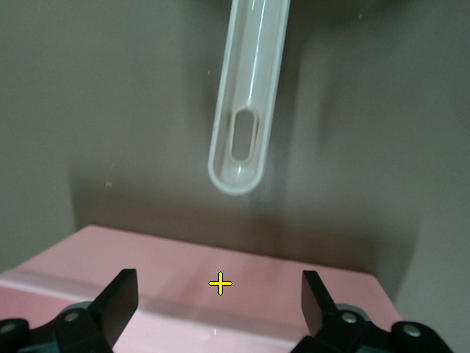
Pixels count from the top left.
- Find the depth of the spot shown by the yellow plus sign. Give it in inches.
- 8.9 inches.
